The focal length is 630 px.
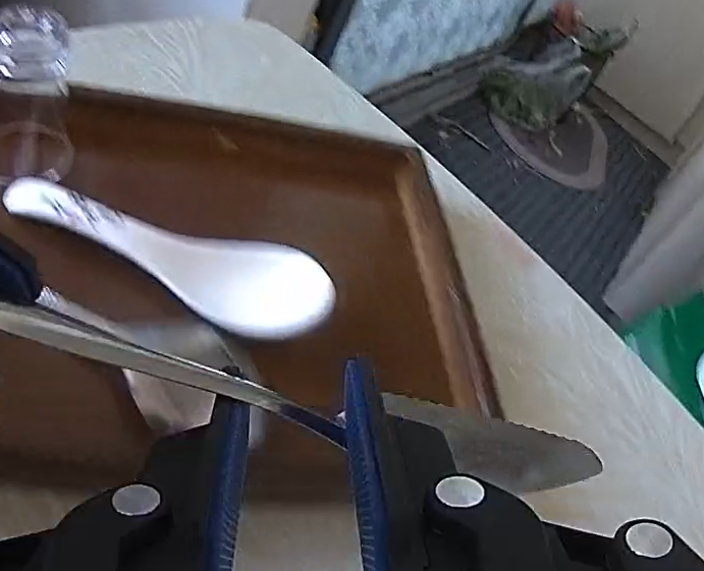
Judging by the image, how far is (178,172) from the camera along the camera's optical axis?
0.269 meters

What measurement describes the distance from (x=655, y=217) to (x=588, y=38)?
22.84 inches

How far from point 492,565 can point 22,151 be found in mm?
236

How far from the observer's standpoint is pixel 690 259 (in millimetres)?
1078

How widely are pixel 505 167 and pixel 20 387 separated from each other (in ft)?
4.655

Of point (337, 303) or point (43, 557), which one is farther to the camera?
point (337, 303)

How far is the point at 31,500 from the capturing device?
173mm

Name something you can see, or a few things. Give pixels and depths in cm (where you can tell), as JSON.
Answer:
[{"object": "small clear glass", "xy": [21, 96]}, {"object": "white ceramic spoon", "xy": [195, 275], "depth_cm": 22.4}, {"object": "tray", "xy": [429, 239], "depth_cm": 29.0}]

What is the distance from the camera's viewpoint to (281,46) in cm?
38.7

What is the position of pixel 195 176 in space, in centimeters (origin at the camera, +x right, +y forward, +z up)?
(-7.0, 27.2, 4.9)

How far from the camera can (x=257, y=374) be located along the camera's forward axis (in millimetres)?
223

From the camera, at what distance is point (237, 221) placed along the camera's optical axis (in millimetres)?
266

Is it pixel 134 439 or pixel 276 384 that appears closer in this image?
pixel 134 439

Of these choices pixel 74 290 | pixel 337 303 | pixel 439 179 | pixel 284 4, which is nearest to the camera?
pixel 74 290

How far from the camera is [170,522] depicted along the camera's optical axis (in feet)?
0.256

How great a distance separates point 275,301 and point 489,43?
151.2 centimetres

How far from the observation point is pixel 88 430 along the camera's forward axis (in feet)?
0.620

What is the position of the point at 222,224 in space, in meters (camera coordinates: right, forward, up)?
(-0.055, 0.262, 0.026)
